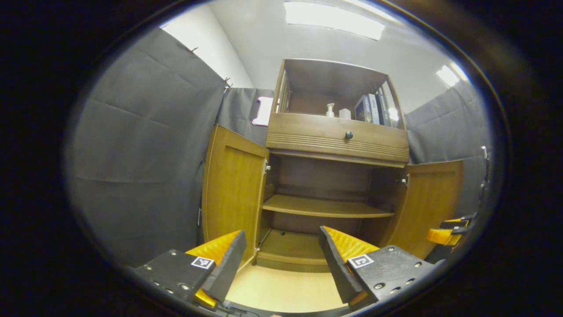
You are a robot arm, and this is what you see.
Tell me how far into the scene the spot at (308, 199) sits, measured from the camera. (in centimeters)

76.2

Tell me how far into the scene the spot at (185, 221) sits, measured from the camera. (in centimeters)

85.3

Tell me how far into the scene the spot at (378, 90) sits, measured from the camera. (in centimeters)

64.6

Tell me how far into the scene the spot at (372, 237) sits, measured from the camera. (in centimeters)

53.1

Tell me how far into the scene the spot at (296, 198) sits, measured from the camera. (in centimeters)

76.1

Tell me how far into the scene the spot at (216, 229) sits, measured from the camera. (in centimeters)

26.4

